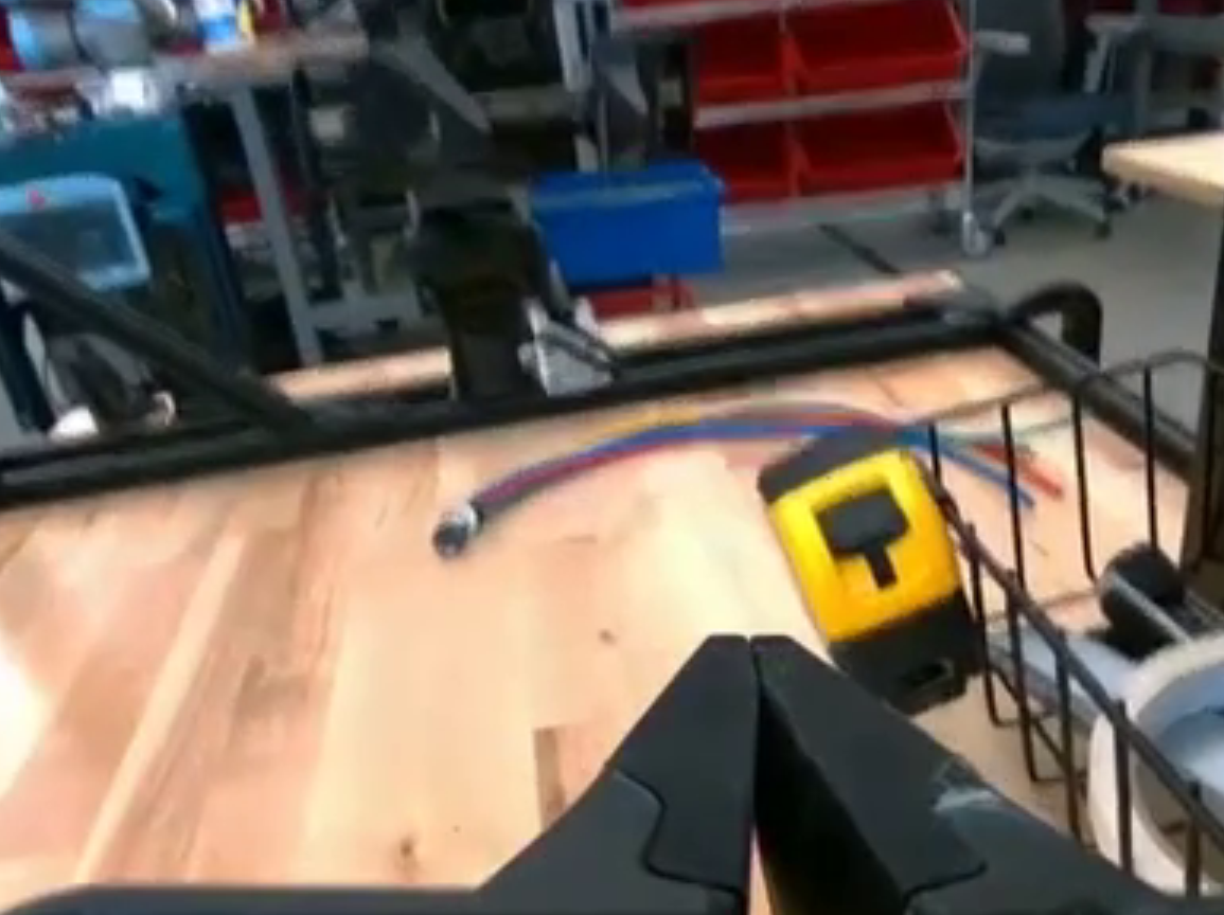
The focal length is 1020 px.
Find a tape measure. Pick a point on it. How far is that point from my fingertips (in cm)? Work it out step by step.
Where the fingertips would meet: at (738, 664), depth ≈ 10.9 cm
Tape measure: at (850, 500), depth ≈ 31.5 cm
Forward = object depth - fingertip depth = 31.5 - 10.9 = 20.6 cm
Right of the fingertips ≈ 5.5 cm
Down from the fingertips ≈ -1.6 cm
Straight-line distance = √(forward² + right² + down²) = √(20.6² + 5.5² + (-1.6)²) = 21.4 cm
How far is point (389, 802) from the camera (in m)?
0.390
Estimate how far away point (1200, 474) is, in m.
0.396
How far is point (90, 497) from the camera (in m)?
0.676
